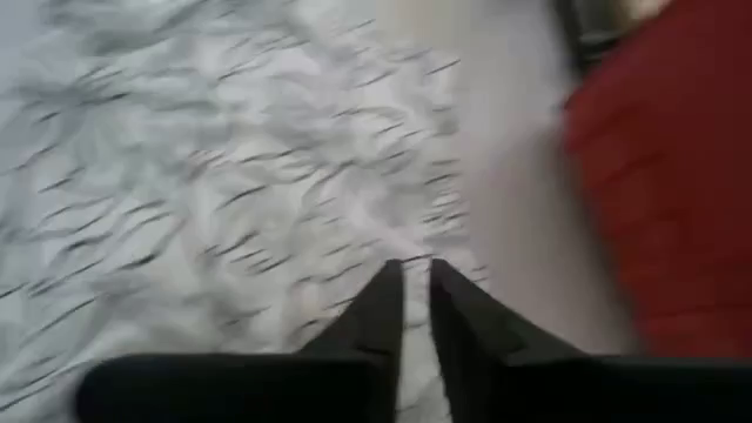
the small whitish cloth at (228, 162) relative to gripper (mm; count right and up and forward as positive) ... (-99, +5, +125)
